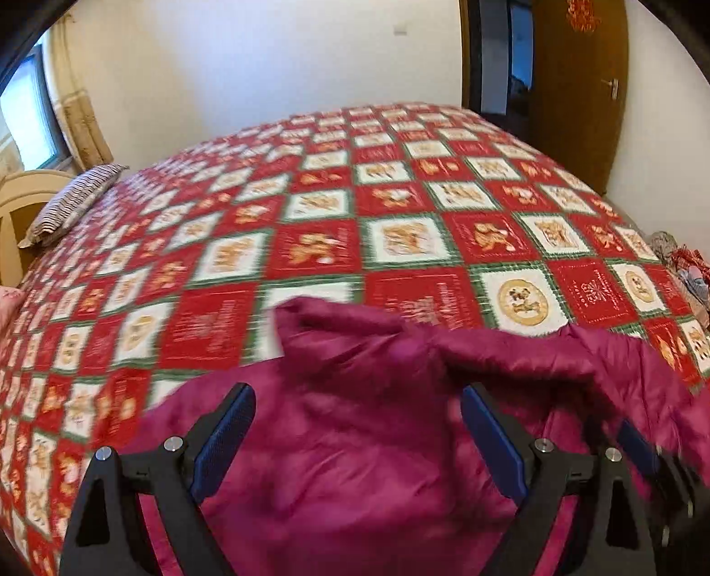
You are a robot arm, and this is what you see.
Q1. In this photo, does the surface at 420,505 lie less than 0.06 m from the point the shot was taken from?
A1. No

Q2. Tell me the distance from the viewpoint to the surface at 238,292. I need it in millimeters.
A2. I'd say 264 mm.

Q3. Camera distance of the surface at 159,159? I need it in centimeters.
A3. 157.1 cm or so.

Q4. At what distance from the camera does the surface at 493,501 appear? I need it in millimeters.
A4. I'd say 104 mm.

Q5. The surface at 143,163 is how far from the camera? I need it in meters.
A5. I'd say 1.535 m.

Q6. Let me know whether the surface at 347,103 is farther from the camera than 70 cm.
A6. Yes

